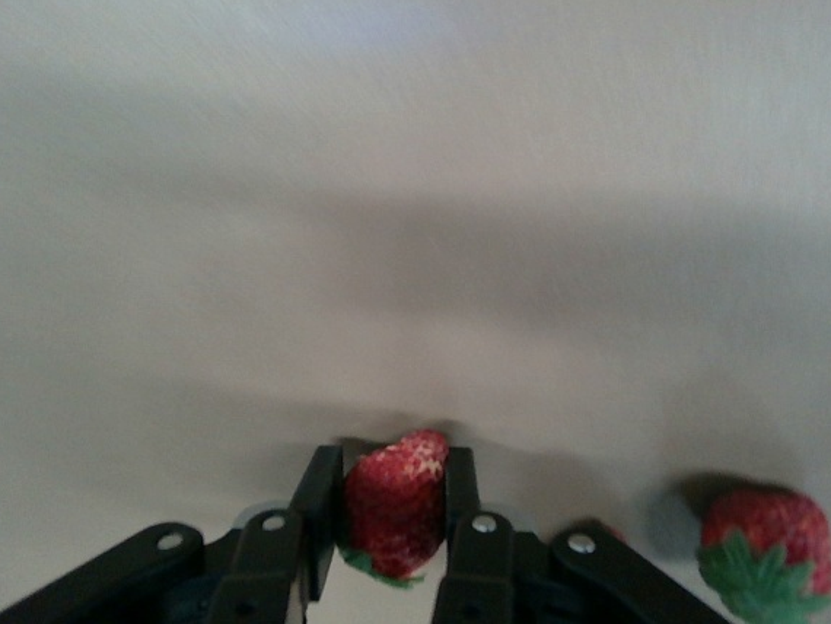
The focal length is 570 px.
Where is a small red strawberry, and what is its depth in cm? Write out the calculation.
Pixel: (397, 521)
Endpoints: (392, 577), (397, 442)
Apparent size = √((397 - 392)² + (577 - 442)²) = 135 px
Actual size ≈ 3.2 cm
Distance from the camera = focal length × actual size / apparent size = 570 × 3.2 / 135 = 13.5 cm
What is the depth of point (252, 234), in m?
0.147
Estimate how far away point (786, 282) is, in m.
0.146
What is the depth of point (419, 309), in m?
0.151
